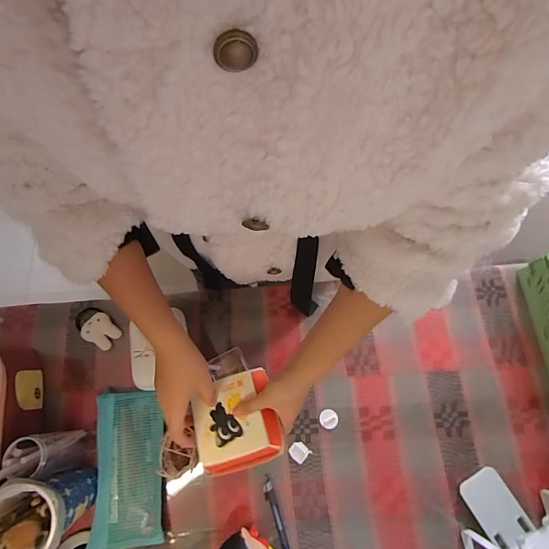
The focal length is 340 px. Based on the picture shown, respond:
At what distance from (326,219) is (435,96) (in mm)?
93

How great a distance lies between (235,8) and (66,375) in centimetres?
58.9

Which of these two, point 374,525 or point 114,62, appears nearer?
point 114,62

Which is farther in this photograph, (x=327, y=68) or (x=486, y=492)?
(x=486, y=492)

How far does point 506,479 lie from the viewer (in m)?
0.545

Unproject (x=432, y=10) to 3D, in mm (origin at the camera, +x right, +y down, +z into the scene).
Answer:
(67, -113, 151)

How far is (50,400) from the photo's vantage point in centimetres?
52.2

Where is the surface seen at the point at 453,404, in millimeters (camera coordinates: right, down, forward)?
(289, 212, 573)

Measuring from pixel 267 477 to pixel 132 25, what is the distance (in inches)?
22.16

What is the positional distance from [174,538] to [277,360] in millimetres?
298

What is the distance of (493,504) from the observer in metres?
0.525

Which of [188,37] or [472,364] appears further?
[472,364]

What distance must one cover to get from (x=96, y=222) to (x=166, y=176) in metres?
0.152

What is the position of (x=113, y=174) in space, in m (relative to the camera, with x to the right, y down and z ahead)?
(-0.106, -0.066, 0.216)

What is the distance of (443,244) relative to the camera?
291mm

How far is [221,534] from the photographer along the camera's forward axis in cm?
49.6

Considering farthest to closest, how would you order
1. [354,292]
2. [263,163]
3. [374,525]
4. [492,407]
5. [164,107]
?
[492,407]
[374,525]
[354,292]
[263,163]
[164,107]

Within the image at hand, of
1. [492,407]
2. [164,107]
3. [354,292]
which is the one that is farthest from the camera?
[492,407]

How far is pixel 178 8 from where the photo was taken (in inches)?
5.63

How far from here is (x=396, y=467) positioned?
1.769ft

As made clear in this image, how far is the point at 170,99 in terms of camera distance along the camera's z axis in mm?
171

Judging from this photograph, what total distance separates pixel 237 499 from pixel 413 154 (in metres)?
0.536

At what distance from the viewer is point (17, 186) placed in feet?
0.902
